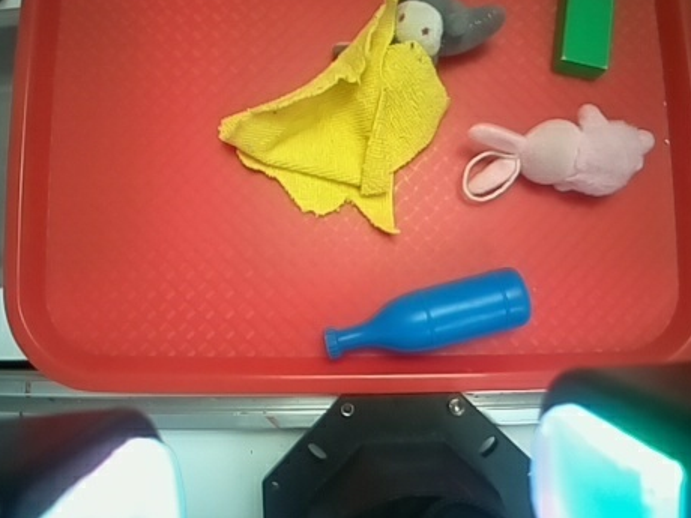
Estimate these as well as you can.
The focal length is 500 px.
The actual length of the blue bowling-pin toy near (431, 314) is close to 10.8 cm.
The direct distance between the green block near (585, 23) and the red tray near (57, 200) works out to 32.3 cm.
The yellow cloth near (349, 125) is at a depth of 27.2 cm.
